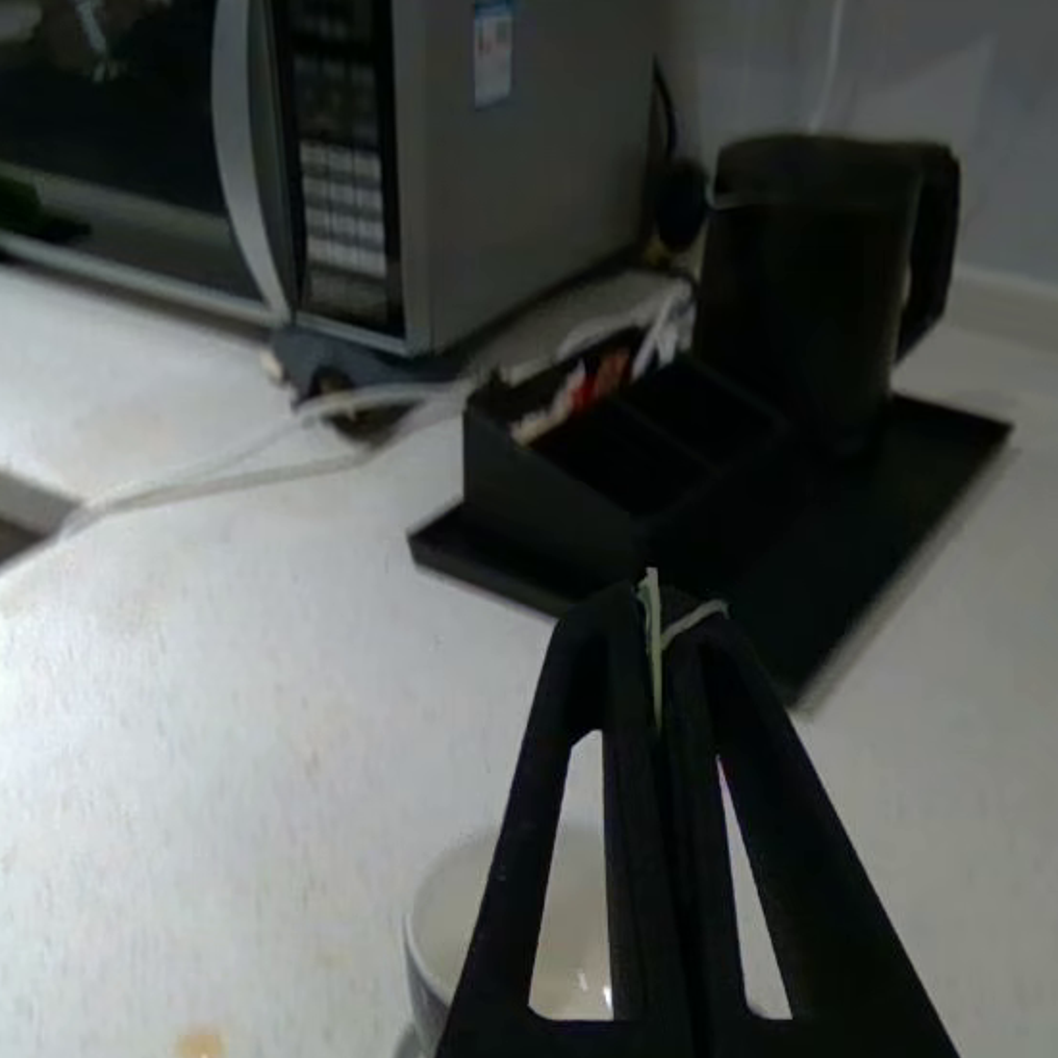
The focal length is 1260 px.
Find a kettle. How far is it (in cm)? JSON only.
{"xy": [831, 206], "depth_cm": 67.4}
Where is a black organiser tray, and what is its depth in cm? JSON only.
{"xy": [797, 529], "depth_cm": 74.3}
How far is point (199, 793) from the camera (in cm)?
55.6
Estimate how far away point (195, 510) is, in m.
0.75
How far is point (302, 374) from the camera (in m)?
0.85
